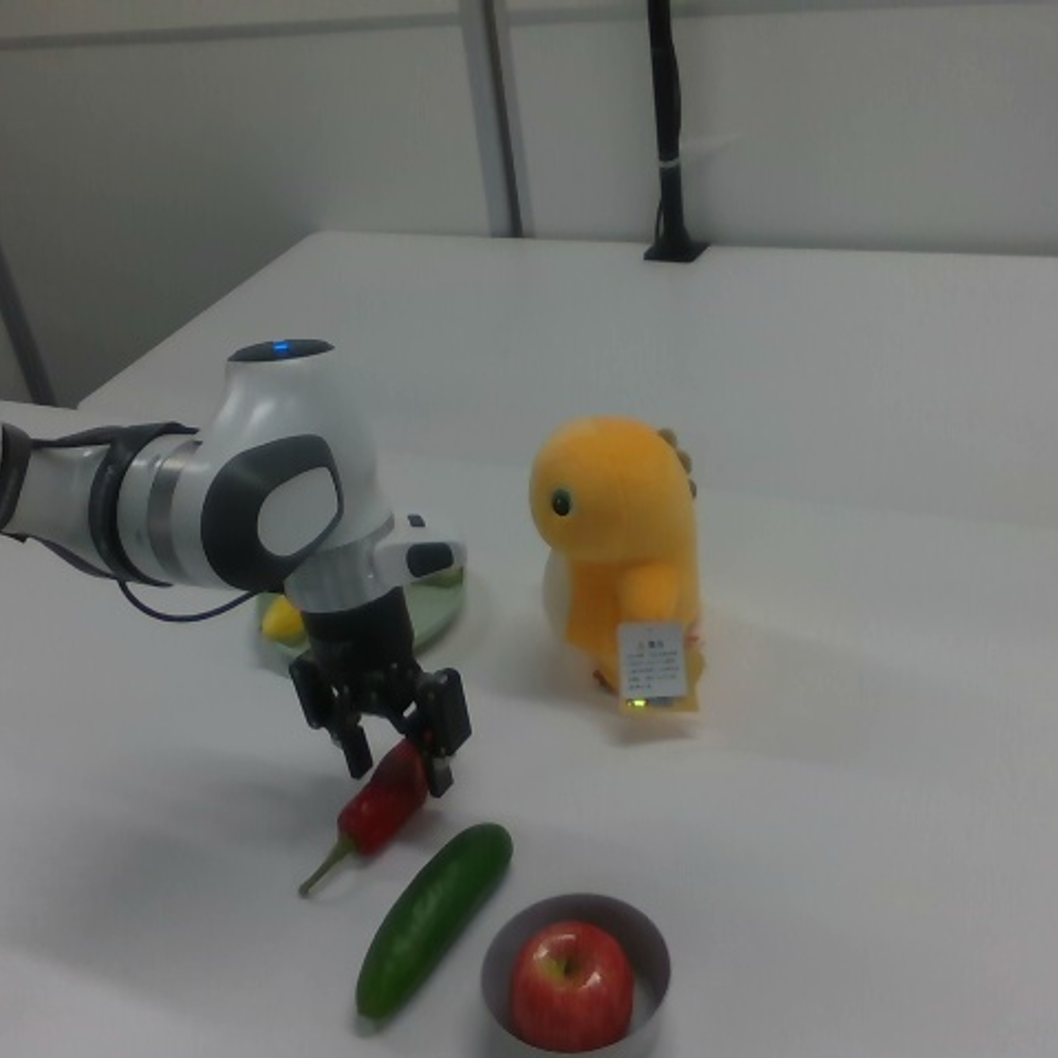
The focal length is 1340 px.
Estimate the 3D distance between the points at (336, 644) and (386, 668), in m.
0.045
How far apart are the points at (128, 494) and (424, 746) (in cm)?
28.8
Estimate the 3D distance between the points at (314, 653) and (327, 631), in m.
0.032
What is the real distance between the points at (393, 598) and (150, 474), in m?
0.201
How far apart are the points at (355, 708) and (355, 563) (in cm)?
14.4
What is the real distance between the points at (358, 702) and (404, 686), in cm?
5.3
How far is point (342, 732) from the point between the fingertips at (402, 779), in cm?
5.8
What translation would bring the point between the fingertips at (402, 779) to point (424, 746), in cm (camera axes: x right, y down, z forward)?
1.9, -3.4, -5.4
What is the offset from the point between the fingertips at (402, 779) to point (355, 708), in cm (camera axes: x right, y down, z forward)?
-3.2, -5.8, -3.0
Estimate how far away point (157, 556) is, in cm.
81.3
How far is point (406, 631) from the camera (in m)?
0.948
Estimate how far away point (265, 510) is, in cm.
79.7
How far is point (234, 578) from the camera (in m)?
0.805
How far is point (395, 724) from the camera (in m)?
0.960
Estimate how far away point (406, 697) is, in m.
0.953
